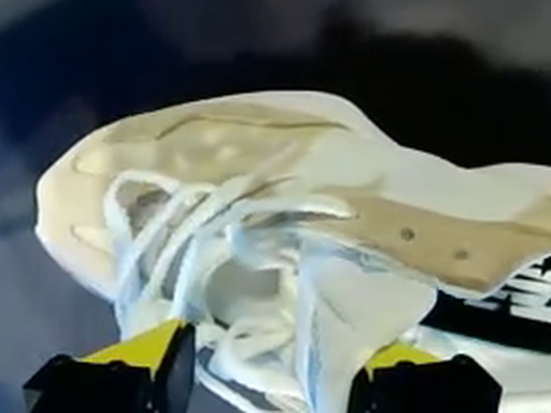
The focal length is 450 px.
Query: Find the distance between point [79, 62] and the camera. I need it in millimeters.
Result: approx. 220 mm
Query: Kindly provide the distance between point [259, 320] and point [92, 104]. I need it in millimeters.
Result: approx. 164 mm
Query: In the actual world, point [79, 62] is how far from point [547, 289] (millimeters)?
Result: approx. 258 mm
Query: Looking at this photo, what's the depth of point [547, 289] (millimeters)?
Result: approx. 165 mm
